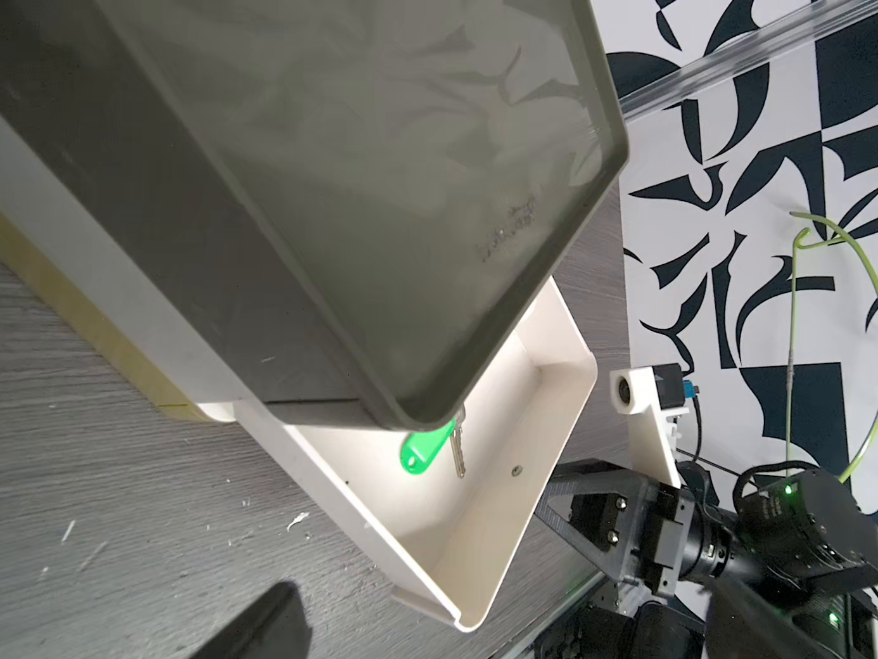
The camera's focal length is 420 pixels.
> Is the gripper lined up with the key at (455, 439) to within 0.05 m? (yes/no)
no
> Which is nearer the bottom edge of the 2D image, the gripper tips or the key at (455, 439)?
the gripper tips
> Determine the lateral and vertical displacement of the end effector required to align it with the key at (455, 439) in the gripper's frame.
left: 0.03 m / down: 0.10 m
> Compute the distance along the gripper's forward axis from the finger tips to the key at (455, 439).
approx. 0.20 m
